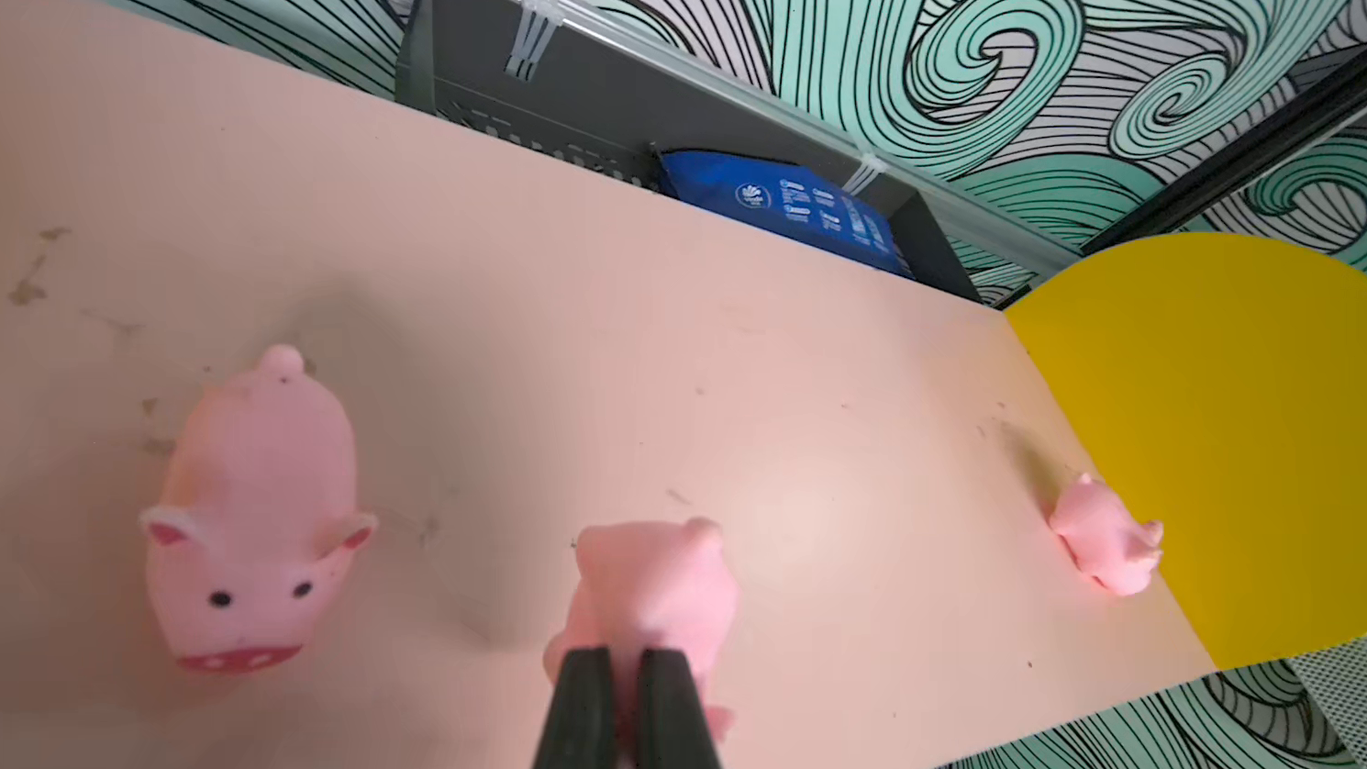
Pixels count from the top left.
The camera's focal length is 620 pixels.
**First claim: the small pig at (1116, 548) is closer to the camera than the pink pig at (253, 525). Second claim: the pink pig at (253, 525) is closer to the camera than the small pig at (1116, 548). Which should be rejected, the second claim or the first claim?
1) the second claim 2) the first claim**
2

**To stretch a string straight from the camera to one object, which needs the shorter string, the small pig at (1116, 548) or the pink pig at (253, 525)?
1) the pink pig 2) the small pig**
1

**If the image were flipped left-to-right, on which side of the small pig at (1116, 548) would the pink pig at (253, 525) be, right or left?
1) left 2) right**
2

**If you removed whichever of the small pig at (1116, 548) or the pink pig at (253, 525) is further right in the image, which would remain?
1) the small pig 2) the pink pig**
2

